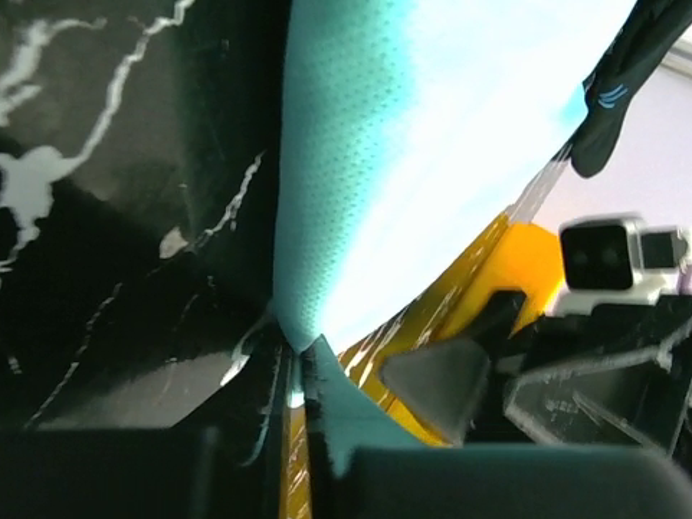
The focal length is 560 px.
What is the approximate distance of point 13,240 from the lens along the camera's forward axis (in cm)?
6.3

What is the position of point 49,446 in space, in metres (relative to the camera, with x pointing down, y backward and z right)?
(0.012, -0.033, -0.018)

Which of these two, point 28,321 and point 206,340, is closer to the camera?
point 28,321

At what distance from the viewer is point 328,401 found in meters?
0.10

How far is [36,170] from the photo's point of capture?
0.199ft

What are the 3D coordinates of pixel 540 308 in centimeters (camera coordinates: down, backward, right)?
(4.1, -47.3, 15.9)

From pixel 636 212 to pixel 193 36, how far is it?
762 mm

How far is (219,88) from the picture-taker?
0.263 feet

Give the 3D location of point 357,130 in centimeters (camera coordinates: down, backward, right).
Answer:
(-2.1, -9.4, 0.2)

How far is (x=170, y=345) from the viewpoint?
0.354 feet

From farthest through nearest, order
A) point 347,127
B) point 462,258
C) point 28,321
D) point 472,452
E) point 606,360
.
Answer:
point 462,258 > point 606,360 > point 347,127 > point 28,321 > point 472,452

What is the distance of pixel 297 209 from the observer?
107 mm

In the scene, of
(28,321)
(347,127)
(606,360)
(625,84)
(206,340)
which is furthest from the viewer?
(625,84)

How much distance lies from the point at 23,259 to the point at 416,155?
7.2 centimetres

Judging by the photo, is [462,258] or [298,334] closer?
[298,334]

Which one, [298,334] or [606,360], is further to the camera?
[606,360]

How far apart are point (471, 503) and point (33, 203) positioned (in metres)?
0.06

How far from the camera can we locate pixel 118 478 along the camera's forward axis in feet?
0.12

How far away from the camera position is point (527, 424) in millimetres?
212

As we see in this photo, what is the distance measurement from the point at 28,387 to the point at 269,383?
4.4 cm

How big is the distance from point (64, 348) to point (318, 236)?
50 mm

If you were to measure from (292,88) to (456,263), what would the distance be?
304 millimetres

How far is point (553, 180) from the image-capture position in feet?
2.16
